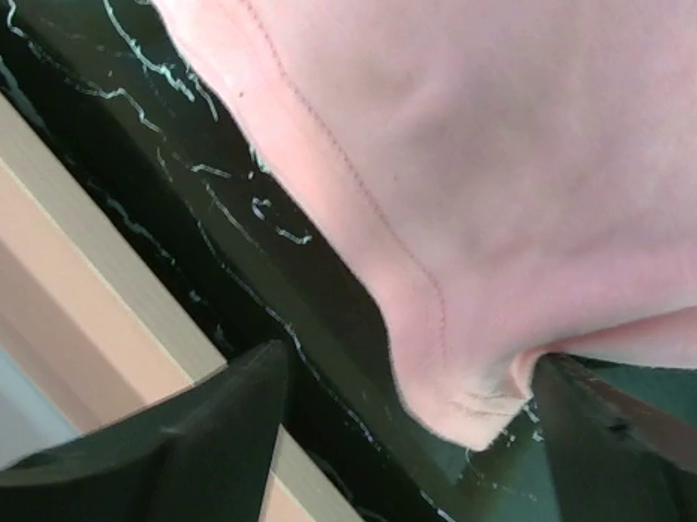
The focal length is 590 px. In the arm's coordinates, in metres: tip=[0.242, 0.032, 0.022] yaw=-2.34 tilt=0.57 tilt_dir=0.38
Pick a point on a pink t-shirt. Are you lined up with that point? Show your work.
Pink t-shirt: pixel (593, 138)
Going straight down, the gripper lands at: (423, 345)
Offset right in the picture ≈ 0.031 m
Offset up in the picture ≈ 0.062 m
Picture right, in the arm's axes = (cos(yaw), sin(yaw)) = (cos(-2.34), sin(-2.34)) = (-0.696, -0.718)
Picture up, in the arm's axes = (-sin(yaw), cos(yaw)) = (0.718, -0.696)
Move = offset right × picture right + offset up × picture up = 0.031 × (-0.696, -0.718) + 0.062 × (0.718, -0.696) = (0.023, -0.065) m
Target = tip + move = (0.242, 0.032) + (0.023, -0.065) = (0.265, -0.033) m
Distance to move = √(0.023² + (-0.065)²) = 0.069 m
Lined up (within 0.02 m)? 0.069 ≥ 0.02, so no
